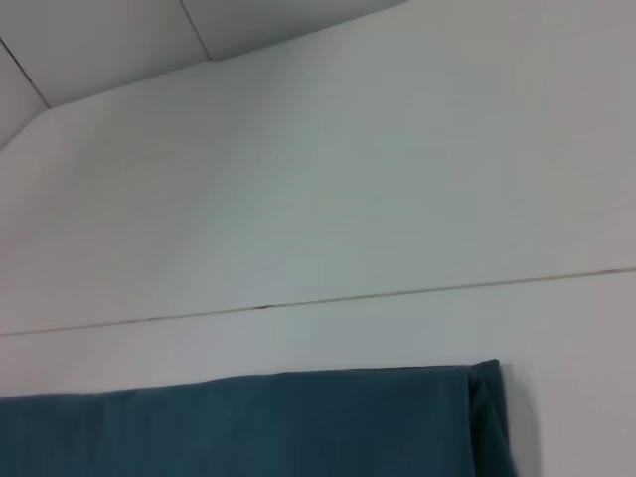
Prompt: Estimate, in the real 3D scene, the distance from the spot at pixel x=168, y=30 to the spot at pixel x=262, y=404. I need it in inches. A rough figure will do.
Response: 32in or so.

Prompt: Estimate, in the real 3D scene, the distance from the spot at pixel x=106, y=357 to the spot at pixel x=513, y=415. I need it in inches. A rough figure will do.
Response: 13in or so.

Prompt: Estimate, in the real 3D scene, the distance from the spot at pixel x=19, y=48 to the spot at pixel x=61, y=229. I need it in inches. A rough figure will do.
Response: 22in or so.

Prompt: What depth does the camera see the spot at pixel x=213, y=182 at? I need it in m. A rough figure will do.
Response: Maybe 0.69m.

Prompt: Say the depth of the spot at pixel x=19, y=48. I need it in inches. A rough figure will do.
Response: Approximately 44in.

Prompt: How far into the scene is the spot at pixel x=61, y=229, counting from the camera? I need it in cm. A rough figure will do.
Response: About 74cm from the camera.

